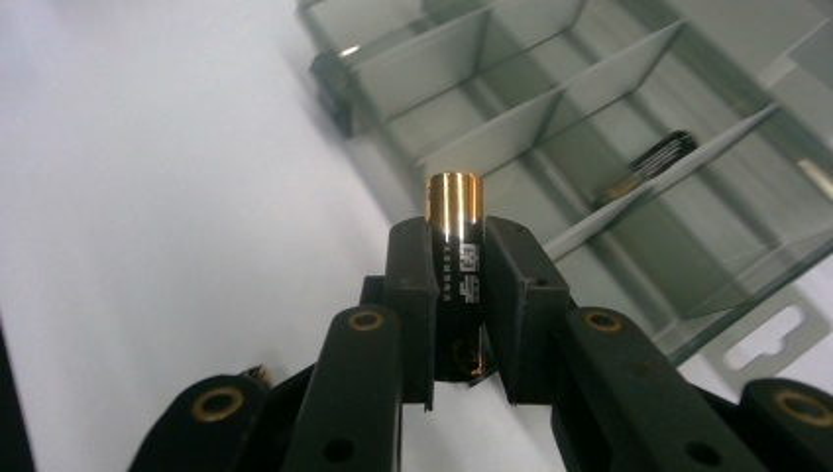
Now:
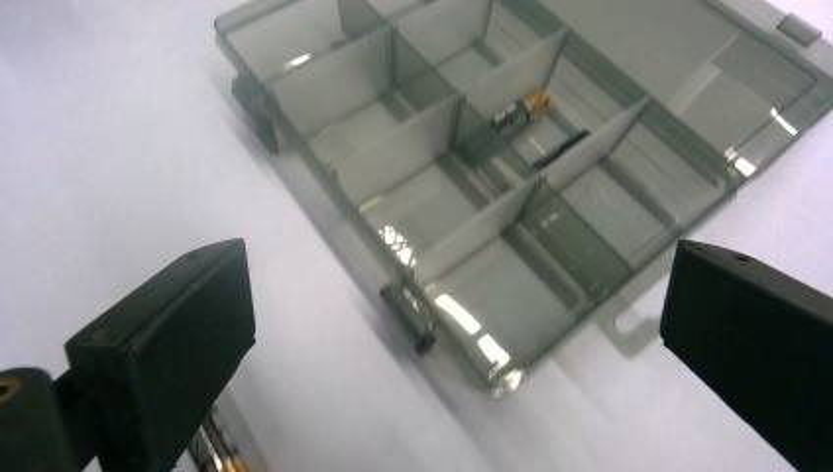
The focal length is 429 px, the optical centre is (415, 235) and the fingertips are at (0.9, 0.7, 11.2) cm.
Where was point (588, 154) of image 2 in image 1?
[693, 164]
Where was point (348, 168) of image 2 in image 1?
[435, 161]
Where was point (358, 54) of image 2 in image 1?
[448, 36]
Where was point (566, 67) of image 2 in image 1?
[666, 63]
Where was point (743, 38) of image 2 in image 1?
out of view
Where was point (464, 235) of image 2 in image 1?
[565, 241]
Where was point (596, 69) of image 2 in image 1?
[709, 68]
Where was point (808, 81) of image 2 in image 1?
out of view
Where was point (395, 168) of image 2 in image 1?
[479, 162]
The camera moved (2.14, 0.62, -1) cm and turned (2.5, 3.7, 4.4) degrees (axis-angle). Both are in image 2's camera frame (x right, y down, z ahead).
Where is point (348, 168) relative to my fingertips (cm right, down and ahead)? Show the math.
Same point in image 1: (435, 161)
Lens distortion: small
Corrected for the turn = (435, 161) rotated by (-2.5, -3.7, -4.4) degrees = (402, 180)
Parallax in x = 402 - 348 = 54 px
Pixels from centre = 402 - 415 = -13 px
Depth = (focal length · move right - pixels from centre · move ahead) / parallax = (429 · 2.14 - (-13) · (-1)) / 54 = (918.06 - 13) / 54 = 905.06 / 54 = 16.8 cm
Right of the camera = (x - centre x) · depth / focal length = (348 - 415) · 16.8 / 429 = -2.6 cm
Down from the camera = (y - centre y) · depth / focal length = (168 - 235) · 16.8 / 429 = -2.6 cm
From the fingertips = (right, down, depth) - fingertips = (-2.6, -2.6, 16.8) - (0.9, 0.7, 11.2) = (-3.5, -3.3, 5.6) cm
Between the fingers? no
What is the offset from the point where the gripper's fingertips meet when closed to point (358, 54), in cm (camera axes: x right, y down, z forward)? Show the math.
Same point in image 1: (448, 36)
Lens distortion: small
Corrected for the turn = (448, 36) rotated by (-2.5, -3.7, -4.4) degrees = (406, 58)
Parallax in x = 406 - 358 = 48 px
Pixels from centre = 406 - 415 = -9 px
Depth = (focal length · move right - pixels from centre · move ahead) / parallax = (429 · 2.14 - (-9) · (-1)) / 48 = (918.06 - 9) / 48 = 909.06 / 48 = 18.9 cm
Right of the camera = (x - centre x) · depth / focal length = (358 - 415) · 18.9 / 429 = -2.5 cm
Down from the camera = (y - centre y) · depth / focal length = (54 - 235) · 18.9 / 429 = -8.0 cm
From the fingertips = (right, down, depth) - fingertips = (-2.5, -8.0, 18.9) - (0.9, 0.7, 11.2) = (-3.4, -8.7, 7.7) cm
Between the fingers? no
